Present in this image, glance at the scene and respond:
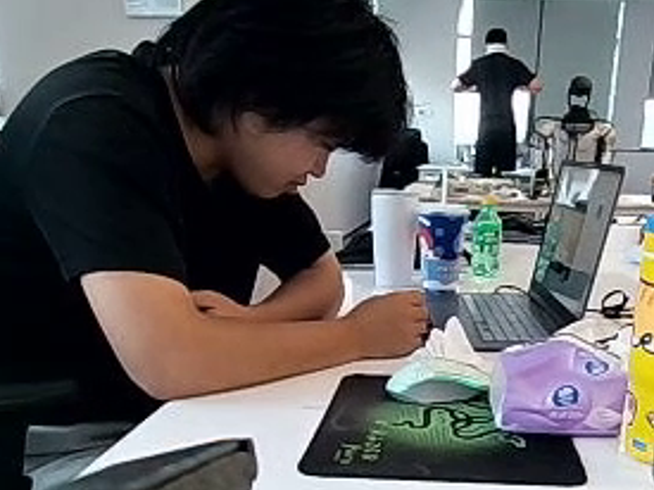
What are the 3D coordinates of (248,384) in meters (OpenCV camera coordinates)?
(-0.086, 0.150, 0.791)

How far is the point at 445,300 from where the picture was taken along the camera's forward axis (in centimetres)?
117.4

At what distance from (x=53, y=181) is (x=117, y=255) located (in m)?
0.107

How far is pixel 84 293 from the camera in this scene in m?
0.865

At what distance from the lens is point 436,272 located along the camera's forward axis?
126.0cm

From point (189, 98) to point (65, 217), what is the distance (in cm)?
20.0

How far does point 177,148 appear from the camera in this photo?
2.976 feet

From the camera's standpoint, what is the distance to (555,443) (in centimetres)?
61.4

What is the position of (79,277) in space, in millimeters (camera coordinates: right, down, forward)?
(-247, 38, 793)

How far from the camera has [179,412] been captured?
0.721 metres

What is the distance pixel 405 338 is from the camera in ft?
2.887

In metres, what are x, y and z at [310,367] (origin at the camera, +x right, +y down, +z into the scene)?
(-0.021, 0.140, 0.835)

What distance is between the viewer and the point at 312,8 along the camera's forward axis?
2.852 ft

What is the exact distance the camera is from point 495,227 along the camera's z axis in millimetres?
1407
